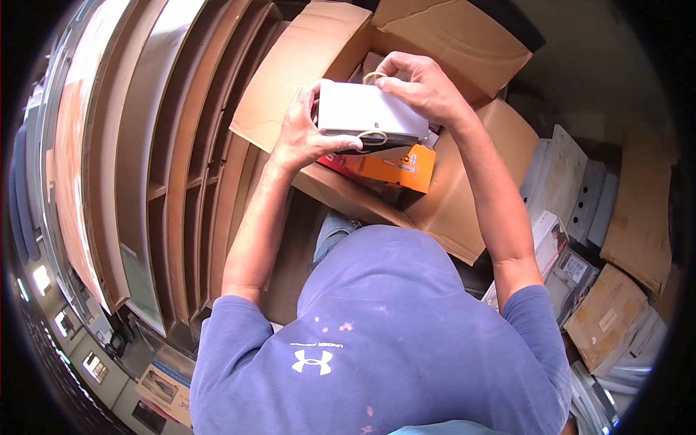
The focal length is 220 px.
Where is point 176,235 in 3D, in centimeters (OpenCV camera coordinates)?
(-52.0, 5.8, 52.9)

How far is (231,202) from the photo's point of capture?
707 mm

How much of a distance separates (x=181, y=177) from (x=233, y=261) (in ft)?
1.11

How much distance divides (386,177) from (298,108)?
325mm

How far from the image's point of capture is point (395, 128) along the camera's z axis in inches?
11.71

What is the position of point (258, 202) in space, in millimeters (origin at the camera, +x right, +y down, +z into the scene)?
(-135, -21, 321)

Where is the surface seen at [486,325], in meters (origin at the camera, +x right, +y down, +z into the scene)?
(0.168, 0.132, 0.207)

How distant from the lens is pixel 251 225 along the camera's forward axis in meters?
0.33

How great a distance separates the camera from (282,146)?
0.31 m

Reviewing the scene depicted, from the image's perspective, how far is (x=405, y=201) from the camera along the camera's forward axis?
779 mm

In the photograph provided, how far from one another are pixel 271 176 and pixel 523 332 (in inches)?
15.83

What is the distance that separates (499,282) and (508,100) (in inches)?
44.91

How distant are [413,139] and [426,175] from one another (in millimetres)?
307

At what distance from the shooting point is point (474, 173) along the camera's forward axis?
25.9 centimetres

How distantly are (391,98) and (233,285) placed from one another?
1.262 ft

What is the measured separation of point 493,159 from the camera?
228 millimetres

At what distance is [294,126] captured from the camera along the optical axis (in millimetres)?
287

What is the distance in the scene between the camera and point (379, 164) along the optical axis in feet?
1.77

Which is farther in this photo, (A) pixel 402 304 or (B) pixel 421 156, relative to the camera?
(B) pixel 421 156
